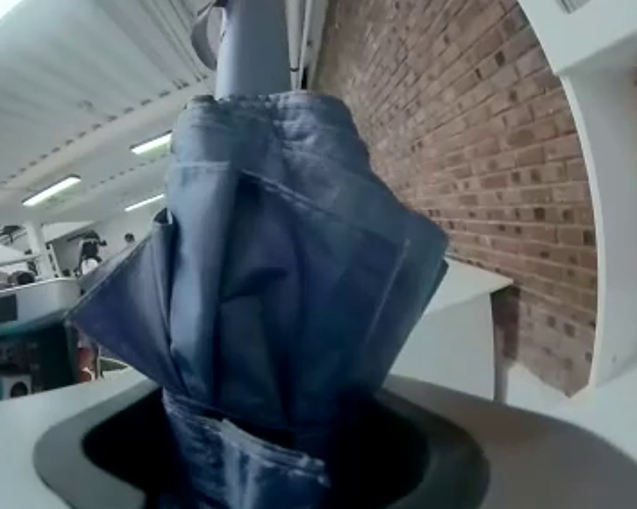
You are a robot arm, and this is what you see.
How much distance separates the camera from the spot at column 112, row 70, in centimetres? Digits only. 167.5
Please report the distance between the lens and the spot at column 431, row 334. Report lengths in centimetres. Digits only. 95.0
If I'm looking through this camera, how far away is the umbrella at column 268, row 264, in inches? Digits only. 2.9
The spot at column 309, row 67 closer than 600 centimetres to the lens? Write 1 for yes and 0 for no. 1
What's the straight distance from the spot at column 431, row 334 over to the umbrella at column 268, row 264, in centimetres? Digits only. 101.0
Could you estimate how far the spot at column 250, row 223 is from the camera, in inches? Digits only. 2.8
